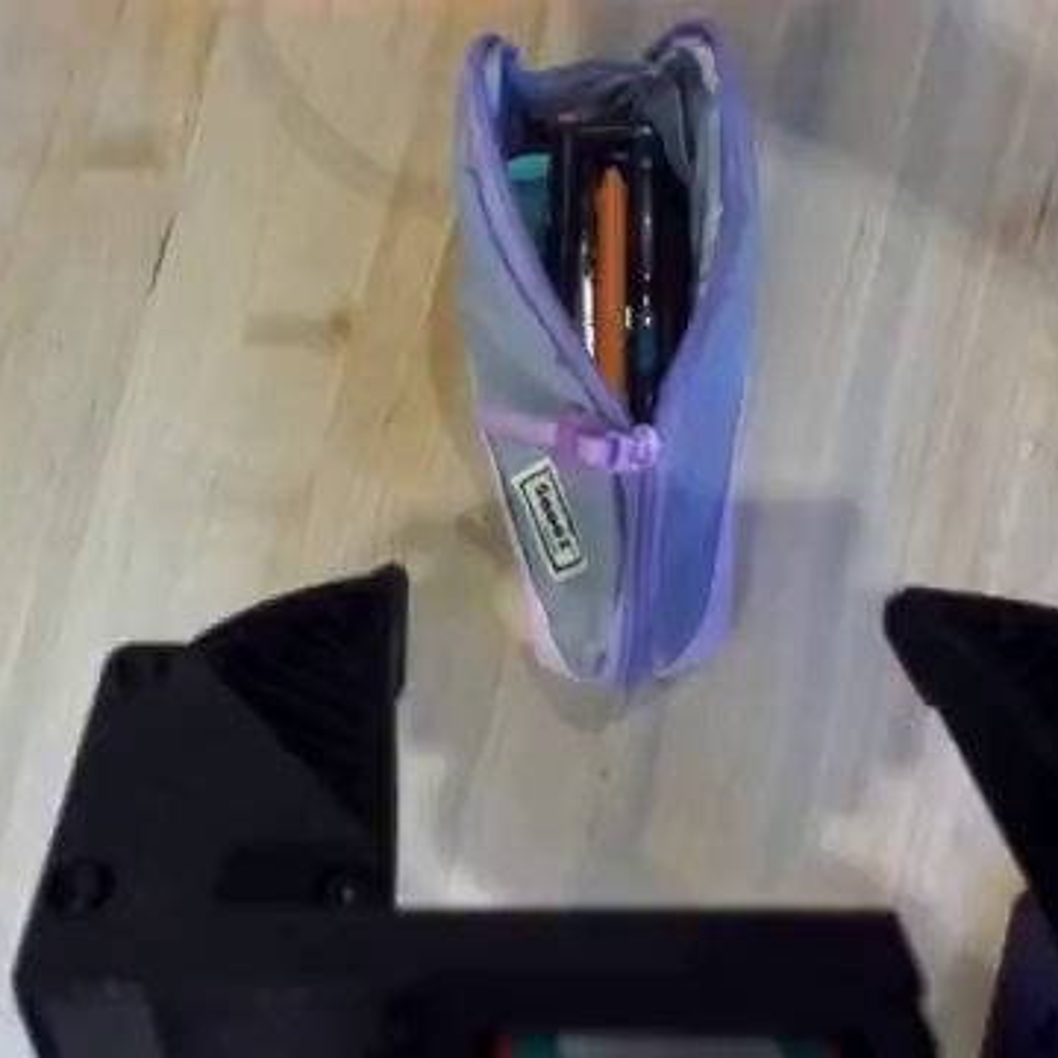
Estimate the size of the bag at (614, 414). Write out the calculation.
Physical size ≈ 22.1 cm
Edges: (600, 60), (625, 686)
Size in pixels = √((625 - 600)² + (686 - 60)²) = 626 px
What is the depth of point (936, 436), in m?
0.399
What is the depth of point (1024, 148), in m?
0.402
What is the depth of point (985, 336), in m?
0.399
